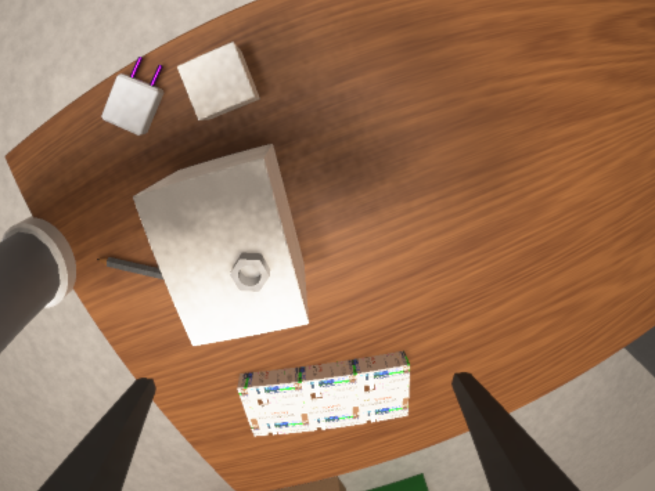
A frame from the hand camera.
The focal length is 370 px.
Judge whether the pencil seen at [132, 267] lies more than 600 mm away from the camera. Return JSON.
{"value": false}

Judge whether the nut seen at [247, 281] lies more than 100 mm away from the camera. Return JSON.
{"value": true}

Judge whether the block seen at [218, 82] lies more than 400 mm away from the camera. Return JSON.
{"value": false}

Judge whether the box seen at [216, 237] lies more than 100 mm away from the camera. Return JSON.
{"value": true}

